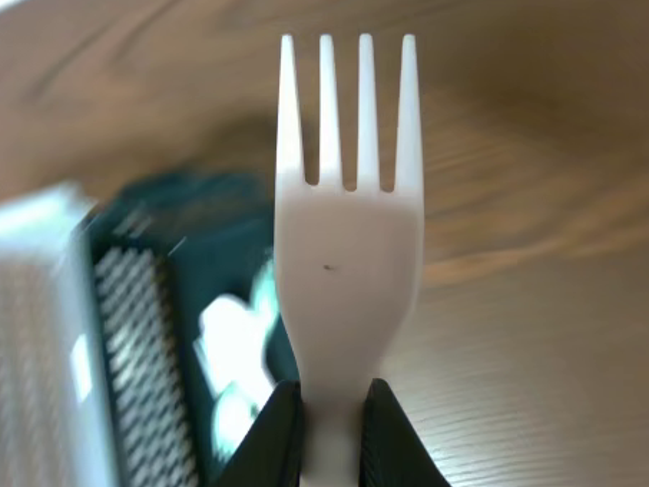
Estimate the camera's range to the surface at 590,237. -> approx. 289 mm
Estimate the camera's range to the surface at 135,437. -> approx. 290 mm
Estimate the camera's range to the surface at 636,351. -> approx. 278 mm
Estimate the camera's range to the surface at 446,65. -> approx. 321 mm
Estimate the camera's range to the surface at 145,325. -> approx. 317 mm
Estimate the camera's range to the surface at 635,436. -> approx. 274 mm
